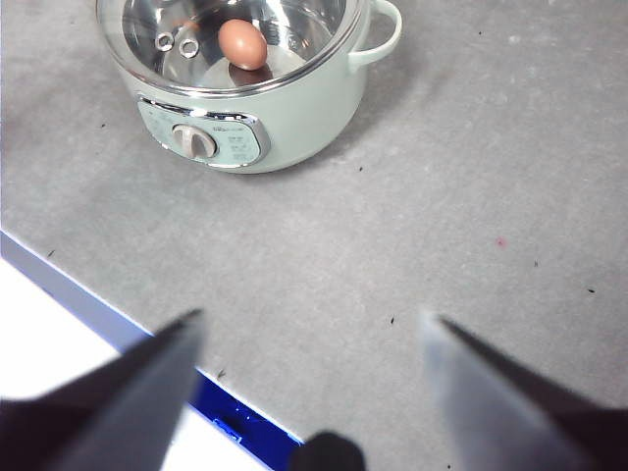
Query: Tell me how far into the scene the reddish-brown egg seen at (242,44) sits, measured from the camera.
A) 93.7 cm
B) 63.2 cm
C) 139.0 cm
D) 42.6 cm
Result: D) 42.6 cm
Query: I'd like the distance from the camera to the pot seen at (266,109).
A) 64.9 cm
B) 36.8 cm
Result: B) 36.8 cm
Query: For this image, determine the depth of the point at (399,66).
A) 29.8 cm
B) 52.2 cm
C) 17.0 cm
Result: B) 52.2 cm
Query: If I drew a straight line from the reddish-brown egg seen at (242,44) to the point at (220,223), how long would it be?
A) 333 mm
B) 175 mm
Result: B) 175 mm
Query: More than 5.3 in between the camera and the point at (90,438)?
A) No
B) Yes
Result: A) No
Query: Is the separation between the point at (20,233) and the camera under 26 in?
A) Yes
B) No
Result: A) Yes
